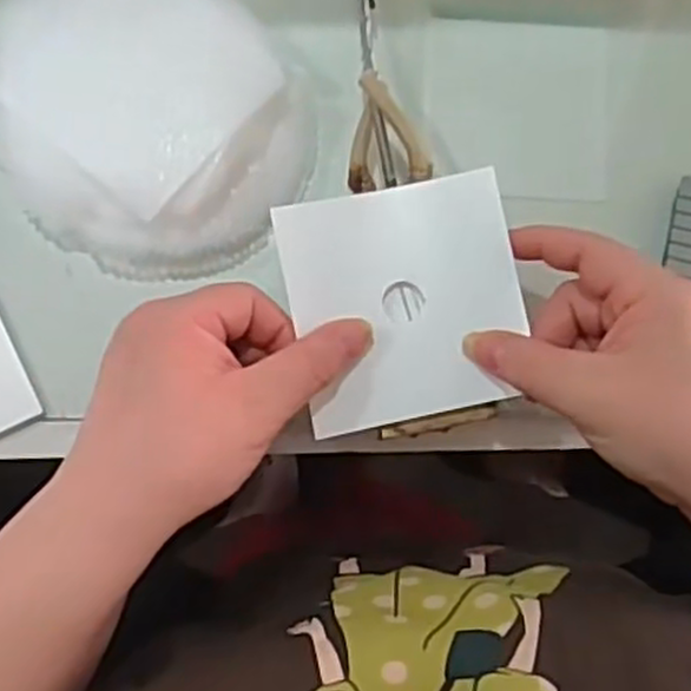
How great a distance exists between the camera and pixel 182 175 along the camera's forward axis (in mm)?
388

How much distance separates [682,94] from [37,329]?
0.33 m

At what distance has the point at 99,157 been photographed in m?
0.39

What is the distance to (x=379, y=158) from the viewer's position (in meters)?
0.40

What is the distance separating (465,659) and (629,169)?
0.25 meters

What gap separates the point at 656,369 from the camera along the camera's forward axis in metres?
0.32

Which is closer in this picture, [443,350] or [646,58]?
[443,350]

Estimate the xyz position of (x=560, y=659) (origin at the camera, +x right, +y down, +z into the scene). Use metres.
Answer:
(0.070, 0.102, 0.292)

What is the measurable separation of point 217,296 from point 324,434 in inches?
2.78

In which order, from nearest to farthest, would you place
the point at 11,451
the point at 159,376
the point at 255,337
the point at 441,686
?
the point at 441,686 → the point at 159,376 → the point at 255,337 → the point at 11,451

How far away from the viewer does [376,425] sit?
0.37 m

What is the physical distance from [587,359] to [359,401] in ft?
0.32

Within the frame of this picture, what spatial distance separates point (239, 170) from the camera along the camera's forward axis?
0.40 m

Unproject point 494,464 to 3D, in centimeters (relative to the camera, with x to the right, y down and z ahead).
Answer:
(13.2, 10.4, 79.1)

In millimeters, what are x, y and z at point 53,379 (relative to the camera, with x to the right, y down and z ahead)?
(-131, 15, 413)

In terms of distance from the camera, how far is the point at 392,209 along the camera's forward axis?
0.37m

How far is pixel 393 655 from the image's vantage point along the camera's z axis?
0.30 meters

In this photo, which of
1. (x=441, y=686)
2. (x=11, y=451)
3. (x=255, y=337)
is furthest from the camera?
(x=11, y=451)

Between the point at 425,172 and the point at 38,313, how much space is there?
0.19 meters

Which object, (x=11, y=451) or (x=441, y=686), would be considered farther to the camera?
(x=11, y=451)

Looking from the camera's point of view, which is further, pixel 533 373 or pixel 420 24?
pixel 420 24

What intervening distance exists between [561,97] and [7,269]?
0.28 metres

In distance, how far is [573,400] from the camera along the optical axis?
1.083 feet
